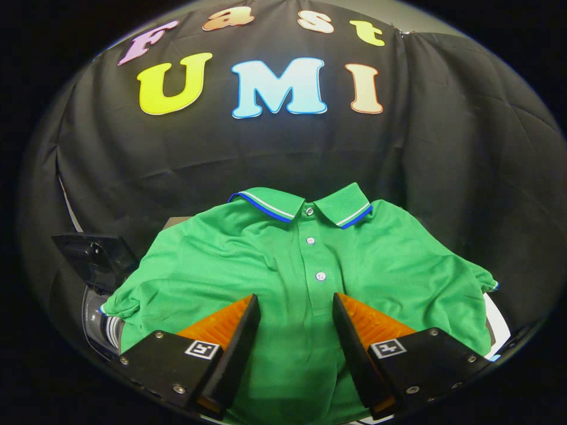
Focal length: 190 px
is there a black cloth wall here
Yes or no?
yes
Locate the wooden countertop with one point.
wooden countertop not visible
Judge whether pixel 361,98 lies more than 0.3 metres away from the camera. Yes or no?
yes
